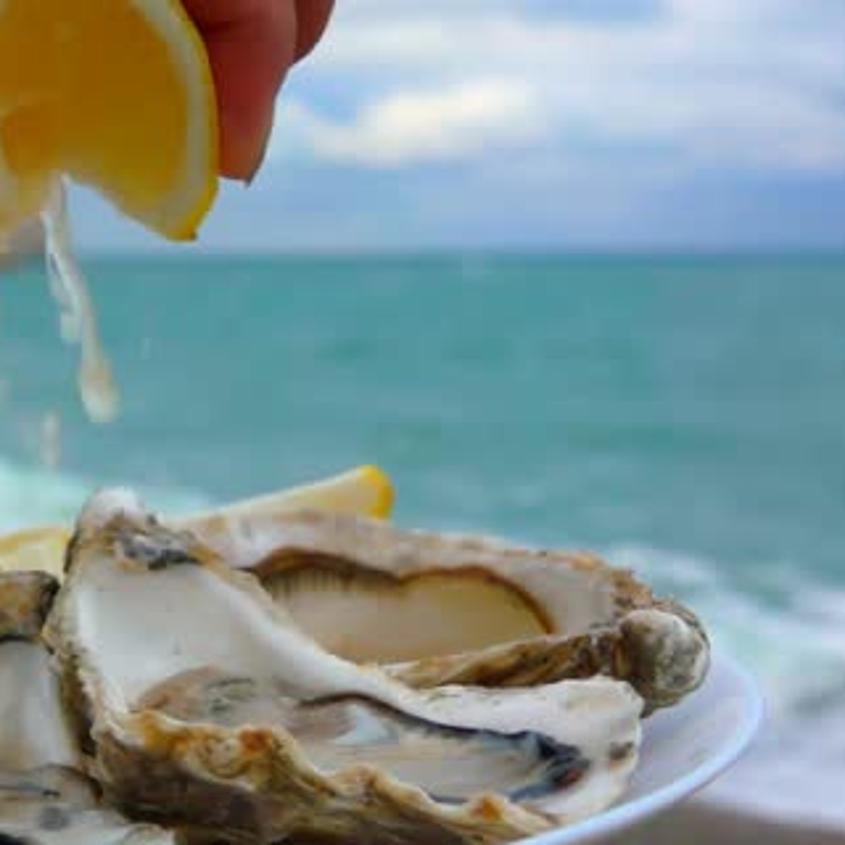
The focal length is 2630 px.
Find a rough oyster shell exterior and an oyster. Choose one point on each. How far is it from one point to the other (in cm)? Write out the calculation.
Rough oyster shell exterior: pixel (542, 582), depth ≈ 42.6 cm
Oyster: pixel (304, 714), depth ≈ 39.5 cm
Offset across the image ≈ 4.5 cm
Depth offset = 42.6 - 39.5 = 3.1 cm
Straight-line distance = √(offset across the image² + depth offset²) = √(4.5² + 3.1²) = 5.5 cm
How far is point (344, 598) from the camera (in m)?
0.437
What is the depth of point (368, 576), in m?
0.437
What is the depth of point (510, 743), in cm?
37.7
